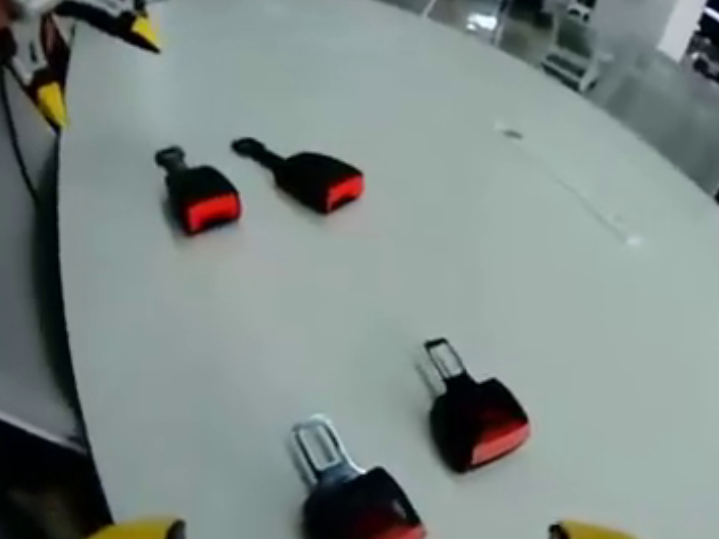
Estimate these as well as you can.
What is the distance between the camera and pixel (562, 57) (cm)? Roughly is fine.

254 centimeters

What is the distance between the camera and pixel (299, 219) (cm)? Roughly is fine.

36 centimeters

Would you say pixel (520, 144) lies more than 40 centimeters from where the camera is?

Yes

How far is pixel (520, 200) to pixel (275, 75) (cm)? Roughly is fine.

41 centimeters

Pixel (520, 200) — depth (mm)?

457 millimeters

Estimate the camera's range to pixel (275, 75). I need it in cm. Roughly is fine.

61 centimeters

